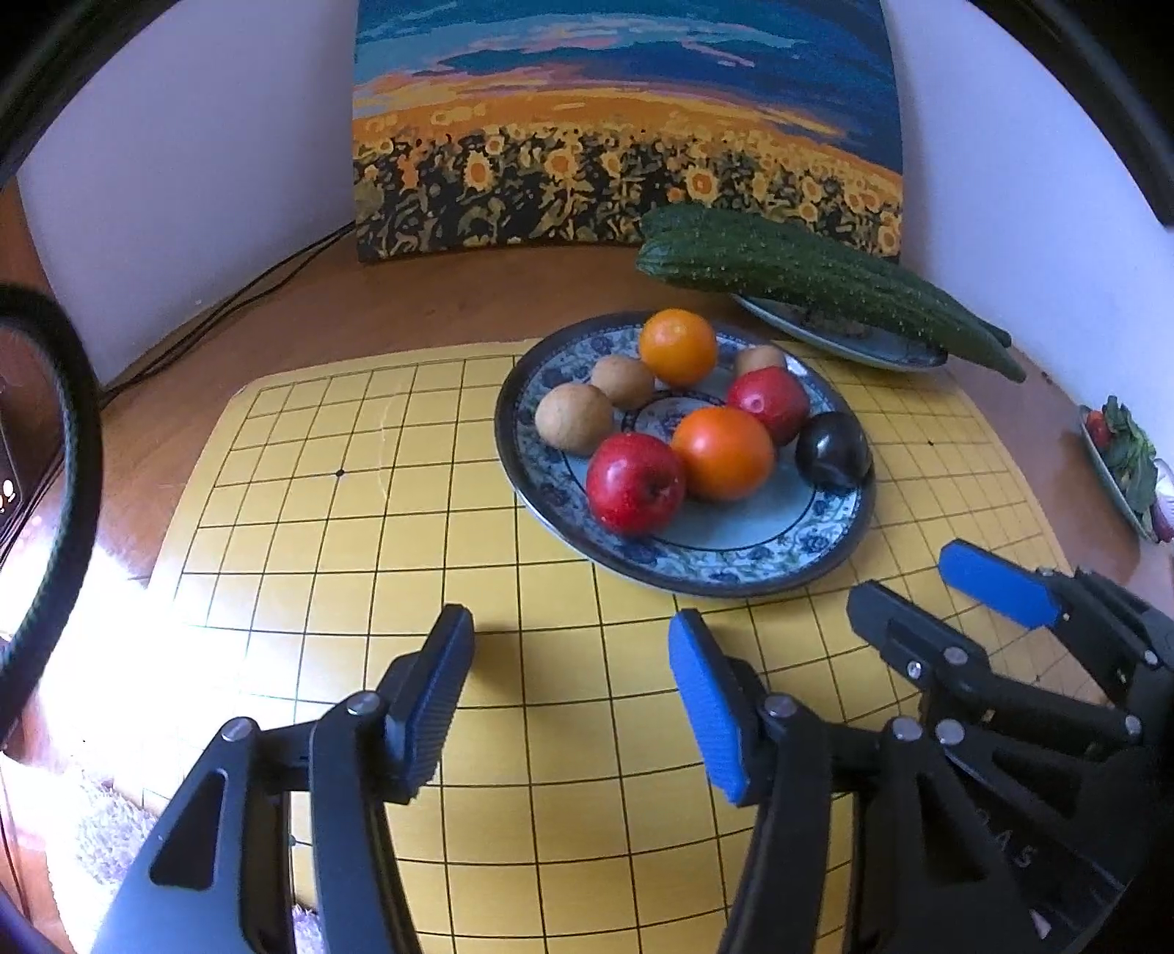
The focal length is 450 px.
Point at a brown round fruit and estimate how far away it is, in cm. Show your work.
Location: (572, 419)
Edge pixels: (550, 445), (599, 389)
Apparent span = √((599 - 550)² + (445 - 389)²) = 74 px
True span ≈ 2.5 cm
Distance = focal length · true span / apparent span = 450 · 2.5 / 74 = 15.2 cm
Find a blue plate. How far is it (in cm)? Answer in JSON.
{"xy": [772, 541], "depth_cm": 14.0}
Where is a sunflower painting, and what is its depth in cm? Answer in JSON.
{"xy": [523, 120], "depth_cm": 24.7}
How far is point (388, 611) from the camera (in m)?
0.130
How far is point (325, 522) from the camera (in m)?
0.149
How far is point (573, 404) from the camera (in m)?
0.147
